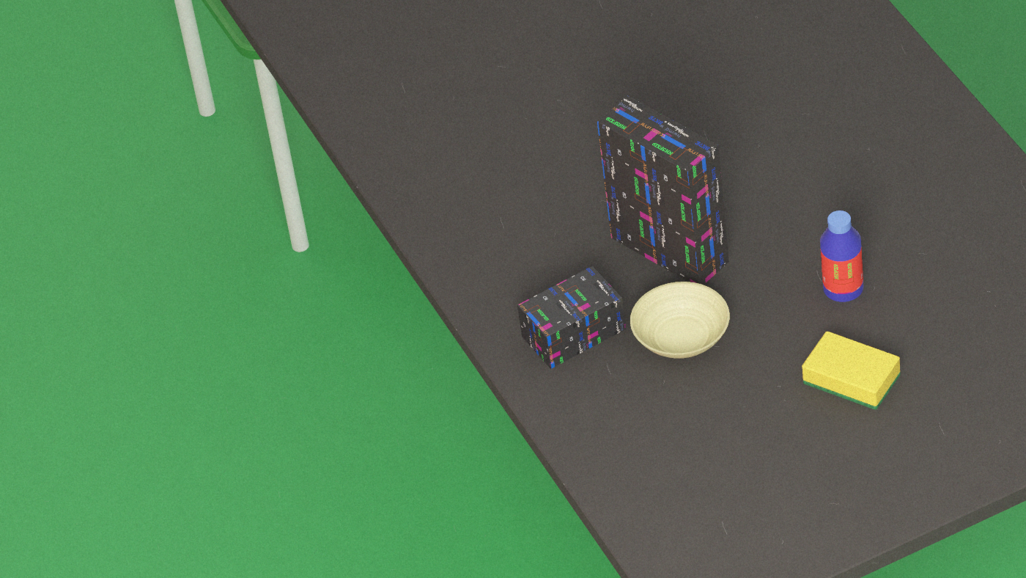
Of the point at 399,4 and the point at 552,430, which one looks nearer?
the point at 552,430

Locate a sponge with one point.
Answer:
(851, 370)

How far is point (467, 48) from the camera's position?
5.573 meters

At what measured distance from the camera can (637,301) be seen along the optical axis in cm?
514.7

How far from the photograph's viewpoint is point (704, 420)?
16.543ft

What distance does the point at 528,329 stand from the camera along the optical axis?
5.139m

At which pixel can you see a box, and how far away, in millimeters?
(571, 317), 5106 millimeters

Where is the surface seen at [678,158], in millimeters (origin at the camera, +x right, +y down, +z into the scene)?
(214, -169, 5063)

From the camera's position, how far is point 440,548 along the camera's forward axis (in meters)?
5.956

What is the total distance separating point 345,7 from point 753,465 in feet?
3.530

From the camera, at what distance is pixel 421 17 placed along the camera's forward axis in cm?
562.9

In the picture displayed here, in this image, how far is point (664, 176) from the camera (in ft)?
16.706

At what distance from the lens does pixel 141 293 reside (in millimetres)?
6396

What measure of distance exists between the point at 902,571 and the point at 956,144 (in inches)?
31.13

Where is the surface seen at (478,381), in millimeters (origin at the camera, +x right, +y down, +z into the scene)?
(-54, 147, 6184)

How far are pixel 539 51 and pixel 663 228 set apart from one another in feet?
1.595

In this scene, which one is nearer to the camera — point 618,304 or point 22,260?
point 618,304

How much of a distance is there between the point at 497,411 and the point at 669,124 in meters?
1.130

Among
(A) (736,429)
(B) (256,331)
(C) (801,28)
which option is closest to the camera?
(A) (736,429)
